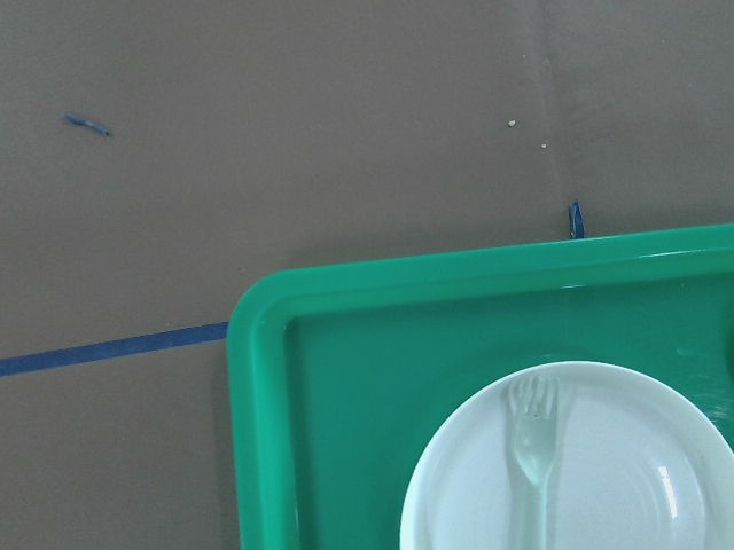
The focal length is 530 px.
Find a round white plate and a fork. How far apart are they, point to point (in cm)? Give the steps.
Round white plate: pixel (643, 474), depth ≈ 29.0 cm
Fork: pixel (533, 394), depth ≈ 29.2 cm
Difference across the image ≈ 7.4 cm
Depth difference = 29.2 - 29.0 = 0.2 cm
Straight-line distance = √(difference across the image² + depth difference²) = √(7.4² + 0.2²) = 7.4 cm
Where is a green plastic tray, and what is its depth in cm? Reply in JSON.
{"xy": [356, 355], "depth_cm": 30.5}
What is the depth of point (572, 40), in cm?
31.8
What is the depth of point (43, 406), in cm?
30.9
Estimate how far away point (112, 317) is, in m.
0.311
